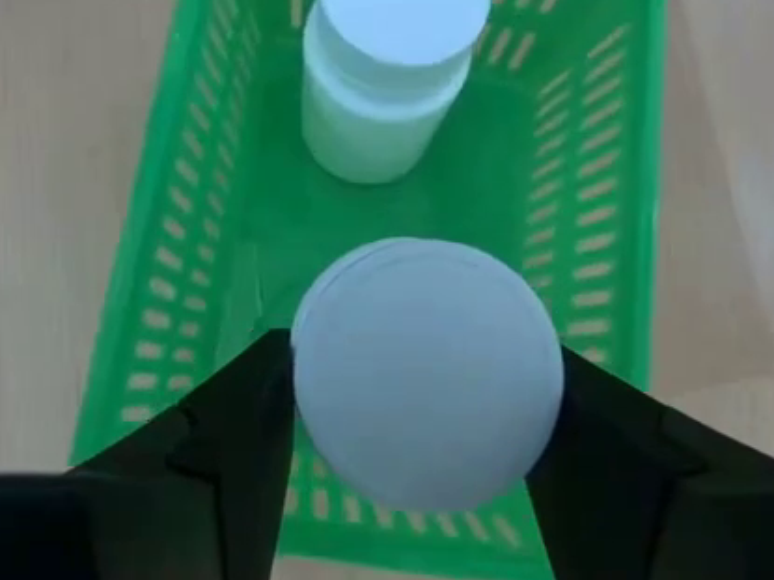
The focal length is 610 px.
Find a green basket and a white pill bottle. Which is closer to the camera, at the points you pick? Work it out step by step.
Green basket: pixel (532, 185), depth ≈ 19.3 cm
White pill bottle: pixel (403, 4), depth ≈ 12.2 cm
Depths: 12.2 < 19.3
Closer: white pill bottle
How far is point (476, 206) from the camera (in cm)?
19.4
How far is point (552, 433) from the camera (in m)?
0.083
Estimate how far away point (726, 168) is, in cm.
20.6
